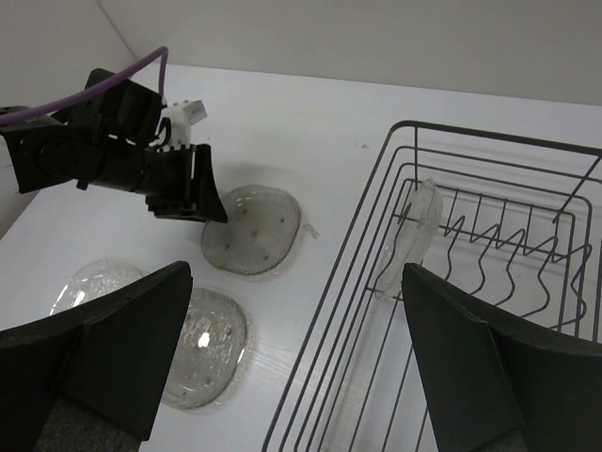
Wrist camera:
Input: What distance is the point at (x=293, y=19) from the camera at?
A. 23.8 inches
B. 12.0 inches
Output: A
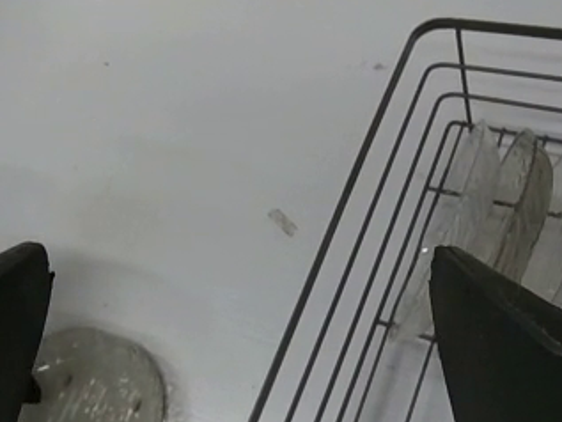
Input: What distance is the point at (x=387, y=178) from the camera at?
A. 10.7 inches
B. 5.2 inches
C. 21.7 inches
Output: C
